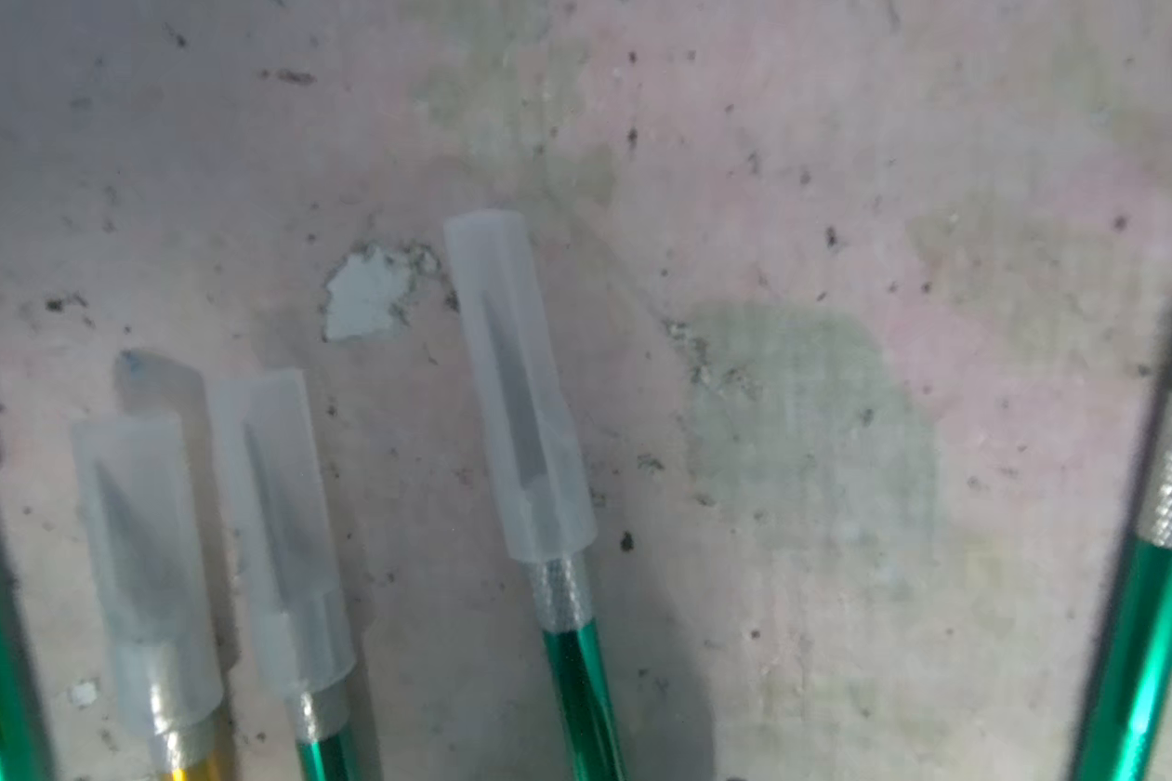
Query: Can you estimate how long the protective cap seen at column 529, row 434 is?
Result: 4.5 centimeters.
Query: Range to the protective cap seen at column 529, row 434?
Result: 8.6 centimeters.
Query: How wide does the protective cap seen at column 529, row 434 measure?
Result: 1.1 centimeters.
